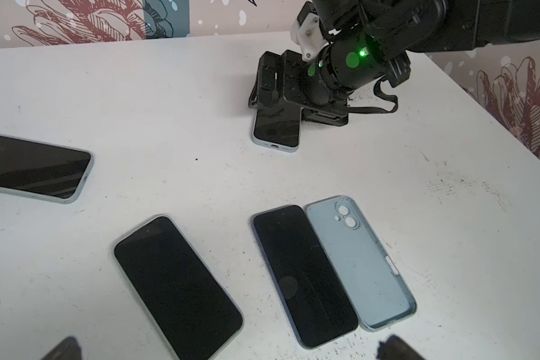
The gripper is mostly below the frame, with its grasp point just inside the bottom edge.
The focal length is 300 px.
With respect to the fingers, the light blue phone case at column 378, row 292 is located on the right.
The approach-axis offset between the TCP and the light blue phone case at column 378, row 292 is 19 centimeters.
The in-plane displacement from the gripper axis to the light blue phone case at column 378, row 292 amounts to 17 centimeters to the right and 18 centimeters down.
